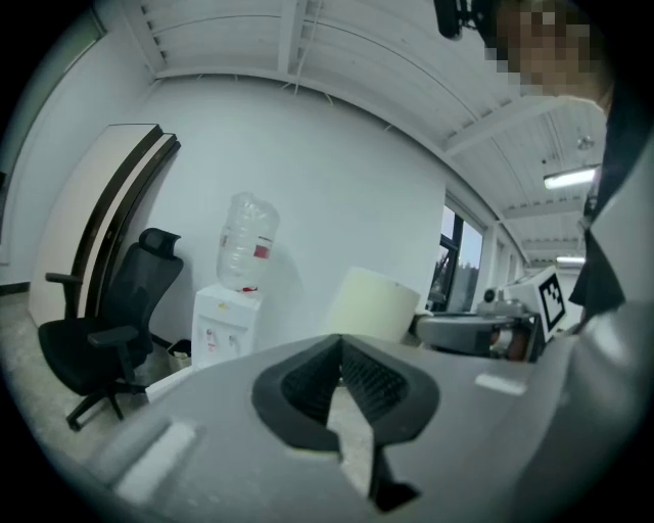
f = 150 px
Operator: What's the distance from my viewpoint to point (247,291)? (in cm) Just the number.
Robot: 67.1
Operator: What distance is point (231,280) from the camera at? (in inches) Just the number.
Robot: 24.9
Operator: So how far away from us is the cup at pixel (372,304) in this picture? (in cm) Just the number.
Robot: 12.1
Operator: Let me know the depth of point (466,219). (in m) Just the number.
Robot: 1.996
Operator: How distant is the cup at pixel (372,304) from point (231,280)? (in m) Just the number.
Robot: 0.713
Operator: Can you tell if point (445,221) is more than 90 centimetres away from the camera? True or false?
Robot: true
